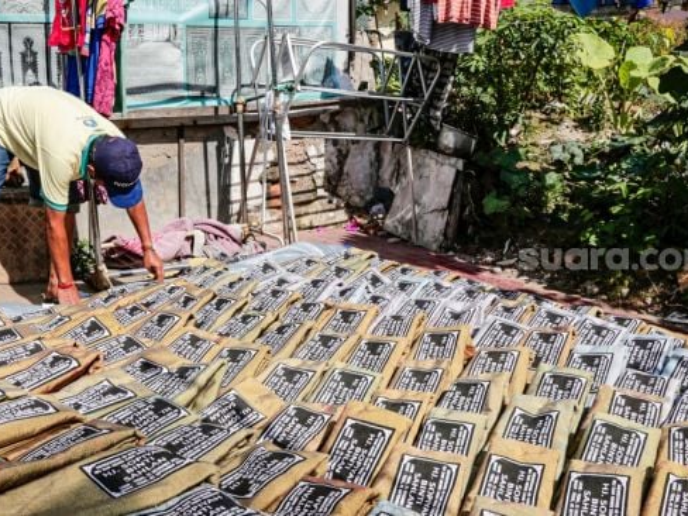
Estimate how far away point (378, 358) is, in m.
3.016
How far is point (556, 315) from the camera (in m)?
3.625
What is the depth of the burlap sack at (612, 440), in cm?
235.5
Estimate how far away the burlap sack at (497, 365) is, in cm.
288.9
